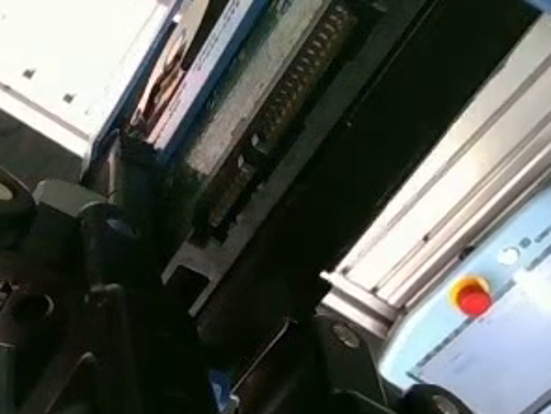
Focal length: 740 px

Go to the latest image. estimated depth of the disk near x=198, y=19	19.3 cm.
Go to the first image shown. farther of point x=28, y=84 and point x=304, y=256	Point x=28, y=84.
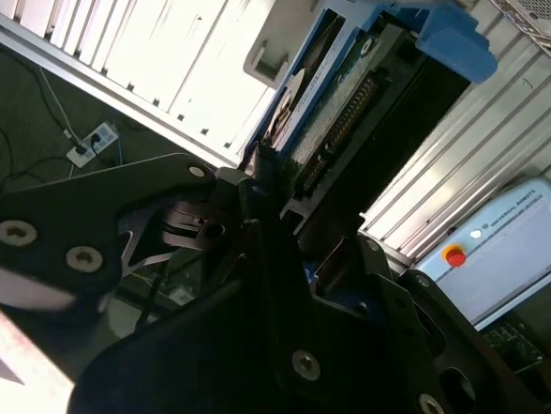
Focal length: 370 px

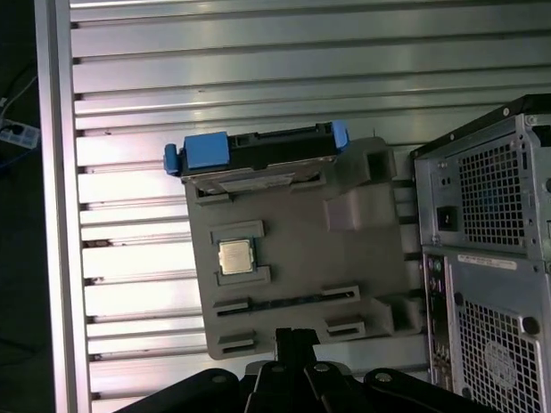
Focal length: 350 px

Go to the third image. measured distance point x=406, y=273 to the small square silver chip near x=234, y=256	18.2 cm.
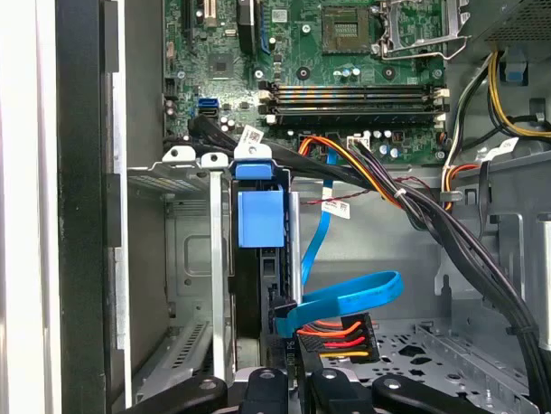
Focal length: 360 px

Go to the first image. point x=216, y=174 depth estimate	12.7 cm.
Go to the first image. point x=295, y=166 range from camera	11.9 cm.
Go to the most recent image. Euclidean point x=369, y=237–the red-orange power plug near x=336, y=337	17.1 cm.
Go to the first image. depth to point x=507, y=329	76.5 cm.
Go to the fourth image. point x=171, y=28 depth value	30.8 cm.
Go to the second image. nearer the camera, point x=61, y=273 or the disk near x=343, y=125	Point x=61, y=273.
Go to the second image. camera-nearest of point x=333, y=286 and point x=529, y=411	Point x=529, y=411.
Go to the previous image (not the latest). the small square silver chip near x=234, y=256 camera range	35.4 cm.
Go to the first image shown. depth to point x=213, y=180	12.7 cm.
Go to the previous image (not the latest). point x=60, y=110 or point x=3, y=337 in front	Point x=60, y=110.
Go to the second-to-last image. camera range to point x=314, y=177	34.3 cm.
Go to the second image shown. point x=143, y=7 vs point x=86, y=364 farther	Point x=143, y=7.
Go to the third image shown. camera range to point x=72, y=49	37.9 cm.
